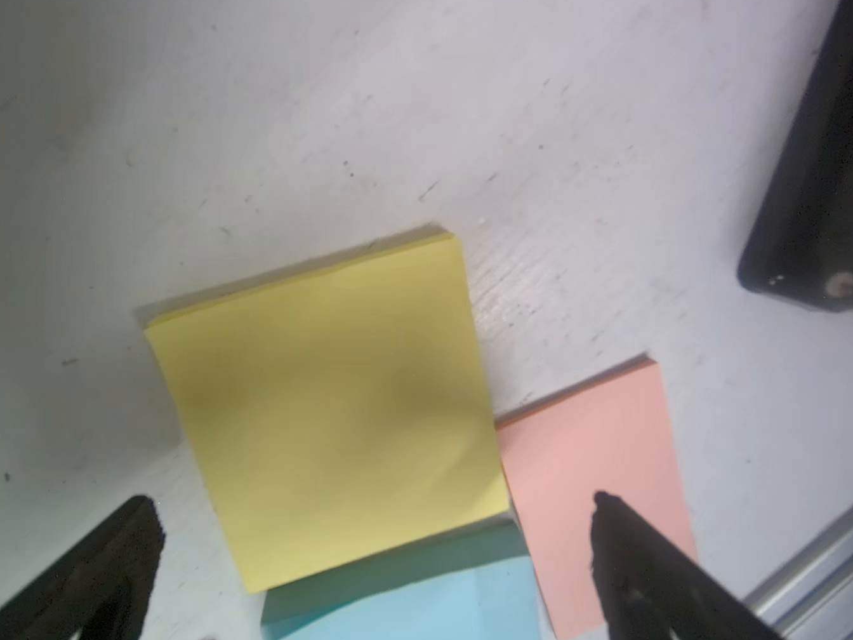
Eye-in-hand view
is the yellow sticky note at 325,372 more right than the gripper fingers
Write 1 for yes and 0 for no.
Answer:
0
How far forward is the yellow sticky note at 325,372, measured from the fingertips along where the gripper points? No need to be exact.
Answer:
Around 1 inch
